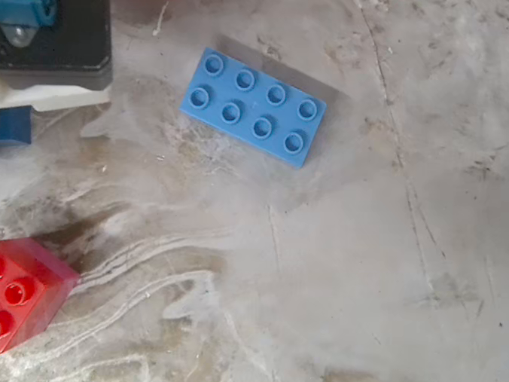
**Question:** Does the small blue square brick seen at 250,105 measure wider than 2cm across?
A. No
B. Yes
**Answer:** B.

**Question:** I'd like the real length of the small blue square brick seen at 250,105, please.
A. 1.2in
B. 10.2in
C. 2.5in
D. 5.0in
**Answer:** C.

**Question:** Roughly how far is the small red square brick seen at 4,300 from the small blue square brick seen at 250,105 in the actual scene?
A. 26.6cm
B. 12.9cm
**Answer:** B.

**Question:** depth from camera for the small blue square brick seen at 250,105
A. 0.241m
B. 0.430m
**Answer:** A.

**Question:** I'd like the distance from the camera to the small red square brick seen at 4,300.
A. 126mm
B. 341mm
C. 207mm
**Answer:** C.

